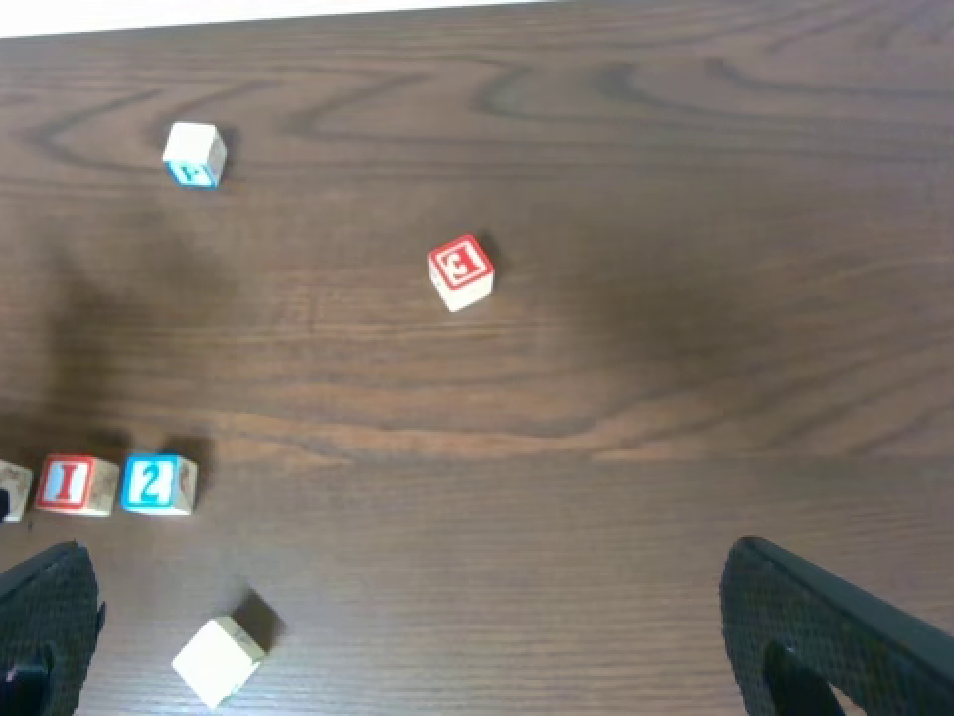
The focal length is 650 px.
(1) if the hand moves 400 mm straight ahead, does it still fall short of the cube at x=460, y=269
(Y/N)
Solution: N.
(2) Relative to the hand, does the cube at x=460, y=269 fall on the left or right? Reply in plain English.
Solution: Right, as far as I can tell.
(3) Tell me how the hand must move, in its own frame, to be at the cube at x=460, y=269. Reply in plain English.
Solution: Go 34 mm to the right, 42 mm down and 298 mm forward.
